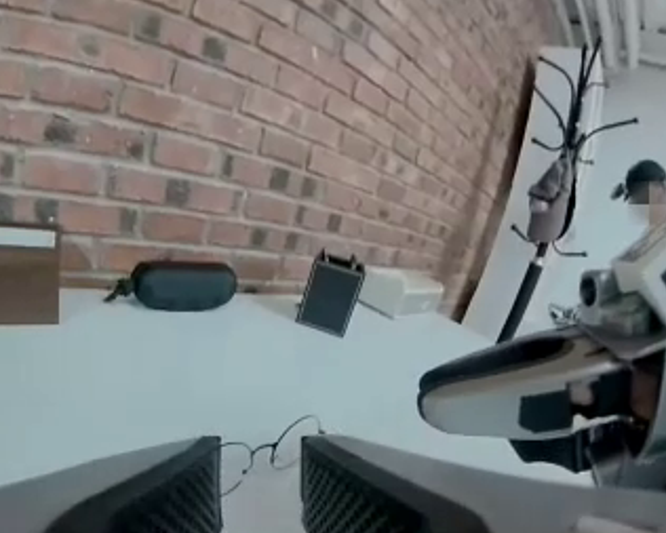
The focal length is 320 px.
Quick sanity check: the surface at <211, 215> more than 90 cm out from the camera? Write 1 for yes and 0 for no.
0
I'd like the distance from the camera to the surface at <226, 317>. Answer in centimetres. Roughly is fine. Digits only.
47
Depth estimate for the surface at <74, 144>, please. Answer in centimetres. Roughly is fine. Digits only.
33
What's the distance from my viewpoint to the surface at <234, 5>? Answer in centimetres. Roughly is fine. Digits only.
41
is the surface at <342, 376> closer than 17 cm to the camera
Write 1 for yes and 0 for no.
0
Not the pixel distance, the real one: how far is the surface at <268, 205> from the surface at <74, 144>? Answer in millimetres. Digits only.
349
